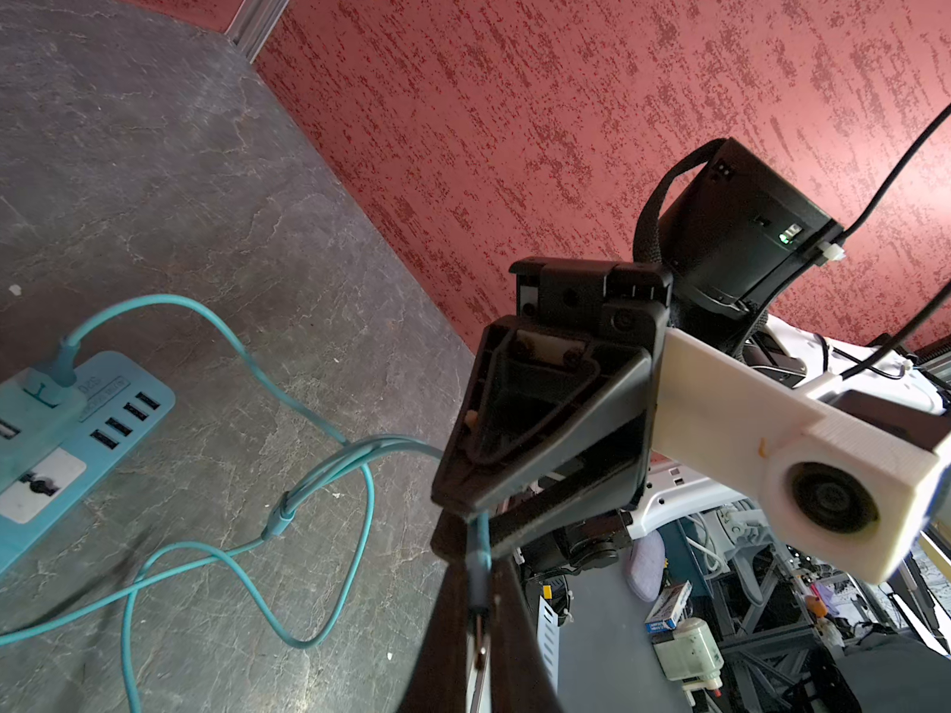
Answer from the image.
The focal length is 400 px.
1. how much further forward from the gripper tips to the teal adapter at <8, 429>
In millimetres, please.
69 millimetres
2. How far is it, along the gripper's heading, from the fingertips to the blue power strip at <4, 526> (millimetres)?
65 millimetres
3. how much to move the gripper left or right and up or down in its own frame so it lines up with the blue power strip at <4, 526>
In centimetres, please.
21.1 centimetres left; 5.7 centimetres down
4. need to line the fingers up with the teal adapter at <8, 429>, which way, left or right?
Left
